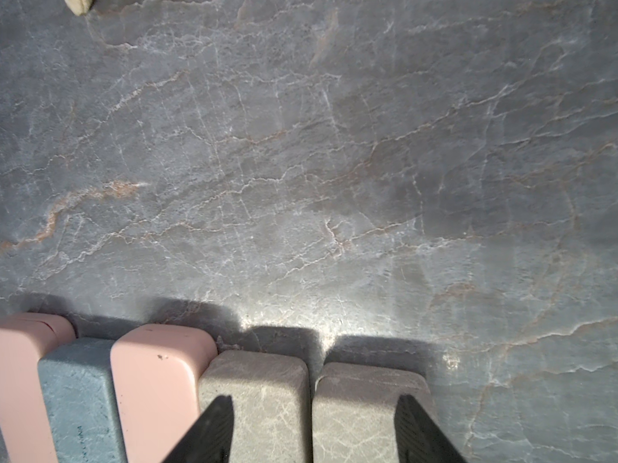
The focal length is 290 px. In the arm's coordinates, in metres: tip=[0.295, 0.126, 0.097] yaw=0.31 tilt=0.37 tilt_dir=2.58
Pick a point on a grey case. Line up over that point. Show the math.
Grey case: pixel (264, 381)
Spot straight below the gripper: (345, 312)
Error right in the picture ≈ -0.042 m
Error up in the picture ≈ -0.033 m
Picture right, in the arm's axes = (cos(yaw), sin(yaw)) = (cos(0.31), sin(0.31)) = (0.952, 0.305)
Picture up, in the arm's axes = (-sin(yaw), cos(yaw)) = (-0.305, 0.952)
Move = error right * picture right + error up * picture up = -0.042 * (0.952, 0.305) + (-0.033) * (-0.305, 0.952) = (-0.030, -0.044) m
Target = tip + move = (0.295, 0.126) + (-0.030, -0.044) = (0.265, 0.082) m
Distance to move = sqrt((-0.030)^2 + (-0.044)^2) = 0.053 m
Lined up before moving (within 0.02 m)? 0.053 >= 0.02, so no
